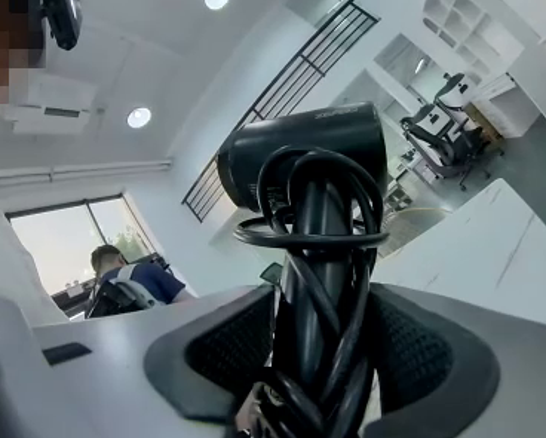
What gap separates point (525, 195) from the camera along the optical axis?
3.435ft

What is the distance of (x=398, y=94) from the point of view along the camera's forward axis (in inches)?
124.32

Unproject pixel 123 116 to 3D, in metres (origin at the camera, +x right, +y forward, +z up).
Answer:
(-3.641, 4.663, 2.216)

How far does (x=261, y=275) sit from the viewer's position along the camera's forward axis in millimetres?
3477

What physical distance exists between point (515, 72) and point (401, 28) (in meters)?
2.713

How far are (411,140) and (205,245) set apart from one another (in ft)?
17.006

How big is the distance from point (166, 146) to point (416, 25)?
651.5cm

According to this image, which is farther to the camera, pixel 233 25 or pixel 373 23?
pixel 233 25

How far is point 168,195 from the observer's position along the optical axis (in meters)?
5.991

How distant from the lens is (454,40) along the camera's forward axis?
1581 mm

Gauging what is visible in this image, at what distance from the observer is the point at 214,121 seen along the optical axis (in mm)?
5202

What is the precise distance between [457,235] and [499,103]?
2526mm

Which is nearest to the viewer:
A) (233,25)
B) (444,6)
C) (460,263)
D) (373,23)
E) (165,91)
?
(460,263)

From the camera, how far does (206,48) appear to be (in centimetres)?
427.4

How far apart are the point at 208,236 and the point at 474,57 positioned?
643.7cm

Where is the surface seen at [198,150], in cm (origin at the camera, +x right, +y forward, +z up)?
(-198.2, 564.3, 169.7)

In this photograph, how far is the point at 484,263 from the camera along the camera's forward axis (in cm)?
31.9

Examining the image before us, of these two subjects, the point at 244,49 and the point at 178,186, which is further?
the point at 178,186

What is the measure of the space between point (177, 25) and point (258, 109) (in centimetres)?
256.4

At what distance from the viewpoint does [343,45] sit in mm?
3506

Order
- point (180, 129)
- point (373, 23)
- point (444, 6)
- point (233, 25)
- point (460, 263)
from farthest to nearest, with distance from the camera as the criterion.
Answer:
point (180, 129), point (233, 25), point (373, 23), point (444, 6), point (460, 263)

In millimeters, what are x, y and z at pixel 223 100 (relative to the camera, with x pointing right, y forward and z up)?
(-1290, 4945, 2775)

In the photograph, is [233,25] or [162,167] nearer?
[233,25]
